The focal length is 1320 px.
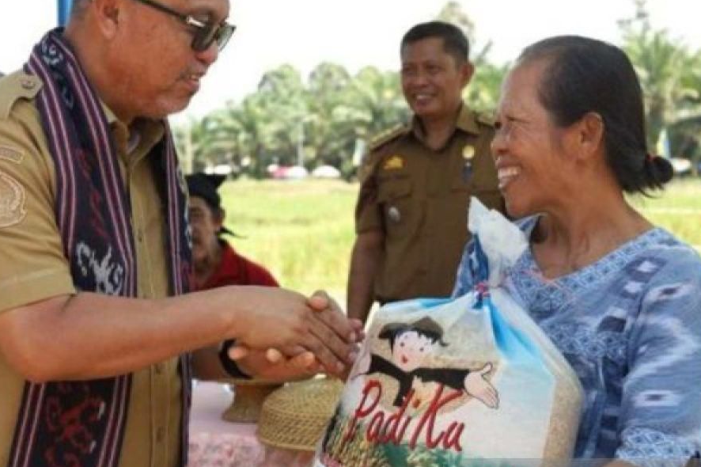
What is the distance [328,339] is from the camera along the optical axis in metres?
1.99

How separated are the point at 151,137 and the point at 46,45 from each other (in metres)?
0.23

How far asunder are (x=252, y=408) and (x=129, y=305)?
6.66 feet

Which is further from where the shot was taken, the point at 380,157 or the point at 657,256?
the point at 380,157

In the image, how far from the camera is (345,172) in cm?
3280

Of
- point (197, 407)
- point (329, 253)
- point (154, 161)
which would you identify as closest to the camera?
point (154, 161)

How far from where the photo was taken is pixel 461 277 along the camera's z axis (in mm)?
2205

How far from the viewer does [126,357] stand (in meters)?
1.81

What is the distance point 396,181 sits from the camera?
538 centimetres

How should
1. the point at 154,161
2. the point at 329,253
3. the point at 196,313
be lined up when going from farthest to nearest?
1. the point at 329,253
2. the point at 154,161
3. the point at 196,313

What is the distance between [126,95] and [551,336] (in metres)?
0.74

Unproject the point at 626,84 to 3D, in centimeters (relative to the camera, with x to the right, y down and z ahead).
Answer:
(43, -23, 207)

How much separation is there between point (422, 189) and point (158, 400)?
332 centimetres

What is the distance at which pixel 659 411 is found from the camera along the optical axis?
185 cm

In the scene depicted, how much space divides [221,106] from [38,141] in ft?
108

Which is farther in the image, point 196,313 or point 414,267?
point 414,267

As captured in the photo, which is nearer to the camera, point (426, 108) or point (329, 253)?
point (426, 108)

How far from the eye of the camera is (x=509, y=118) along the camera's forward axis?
6.95 ft

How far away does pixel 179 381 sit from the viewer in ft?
7.10

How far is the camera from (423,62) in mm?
5316

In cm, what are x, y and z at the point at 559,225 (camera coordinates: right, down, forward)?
(34, -1, 215)

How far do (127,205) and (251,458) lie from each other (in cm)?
174

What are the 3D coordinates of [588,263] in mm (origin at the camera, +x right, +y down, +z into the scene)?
(369, 46, 2059)
